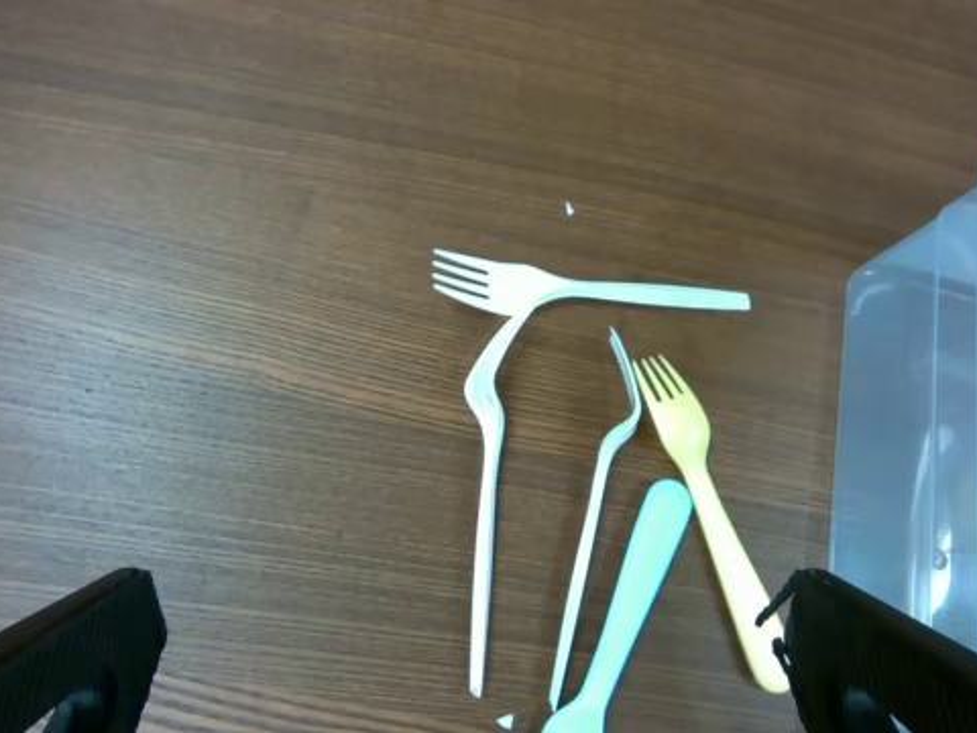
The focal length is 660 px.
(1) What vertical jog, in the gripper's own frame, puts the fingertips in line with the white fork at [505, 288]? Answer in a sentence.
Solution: It's 3.5 centimeters down in the gripper's frame.
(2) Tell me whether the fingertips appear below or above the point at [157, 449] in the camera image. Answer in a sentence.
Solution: The fingertips appear below the point at [157, 449] in the camera image.
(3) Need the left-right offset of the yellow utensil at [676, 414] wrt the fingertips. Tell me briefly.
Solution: Maybe 9.5 centimeters right.
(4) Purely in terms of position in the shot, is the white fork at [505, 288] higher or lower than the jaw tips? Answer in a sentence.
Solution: In the shot, the white fork at [505, 288] appears higher than the jaw tips.
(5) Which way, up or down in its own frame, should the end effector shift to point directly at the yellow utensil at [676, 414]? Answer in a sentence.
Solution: Go down.
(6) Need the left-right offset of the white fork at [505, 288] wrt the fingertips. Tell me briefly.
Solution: Maybe 1.3 centimeters right.
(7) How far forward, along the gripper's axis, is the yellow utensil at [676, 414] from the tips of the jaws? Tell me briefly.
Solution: Around 20.3 centimeters forward.
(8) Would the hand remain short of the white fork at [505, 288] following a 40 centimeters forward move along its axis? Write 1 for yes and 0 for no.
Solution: 0
